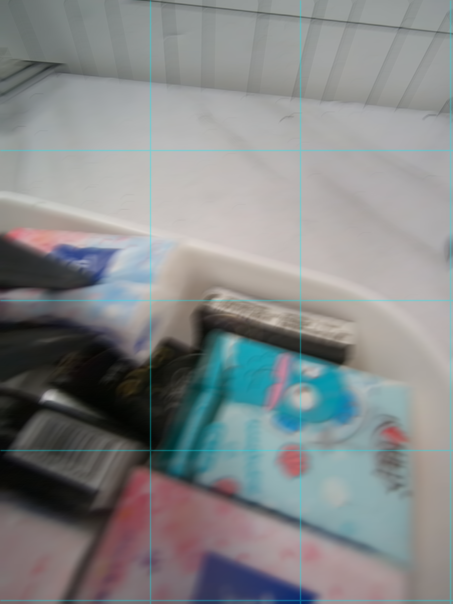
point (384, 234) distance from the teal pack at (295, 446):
23.4 cm
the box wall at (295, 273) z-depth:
10.9 cm
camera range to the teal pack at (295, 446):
7.9 cm
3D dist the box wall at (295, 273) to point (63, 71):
61.7 cm
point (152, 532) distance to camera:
6.5 cm
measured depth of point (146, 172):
27.9 cm
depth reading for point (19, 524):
6.6 cm
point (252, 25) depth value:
41.0 cm
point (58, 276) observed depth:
7.3 cm
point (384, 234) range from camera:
24.6 cm
